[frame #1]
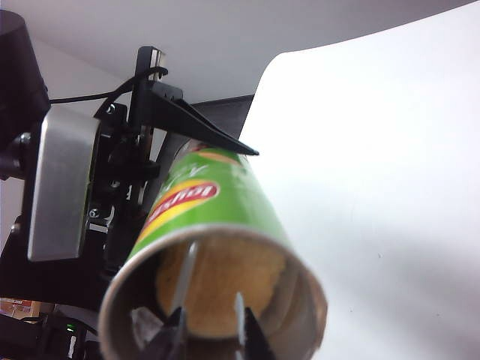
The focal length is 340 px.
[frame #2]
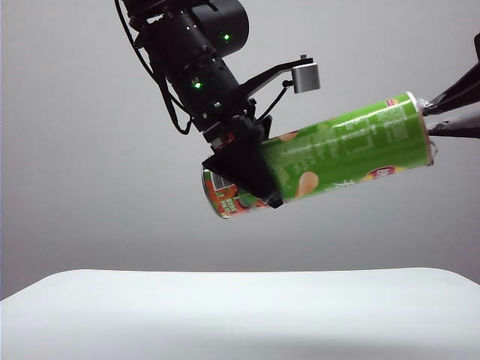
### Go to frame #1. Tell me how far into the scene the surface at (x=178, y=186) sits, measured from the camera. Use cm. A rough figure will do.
15

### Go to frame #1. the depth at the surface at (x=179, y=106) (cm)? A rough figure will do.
23

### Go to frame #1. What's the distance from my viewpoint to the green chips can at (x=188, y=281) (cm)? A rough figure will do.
13

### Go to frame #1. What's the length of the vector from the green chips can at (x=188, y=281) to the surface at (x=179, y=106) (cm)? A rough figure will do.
13

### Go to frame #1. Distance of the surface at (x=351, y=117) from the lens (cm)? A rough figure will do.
43

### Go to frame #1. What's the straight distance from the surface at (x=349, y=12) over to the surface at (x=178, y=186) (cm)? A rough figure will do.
103

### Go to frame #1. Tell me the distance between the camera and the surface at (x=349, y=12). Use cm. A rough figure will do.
100

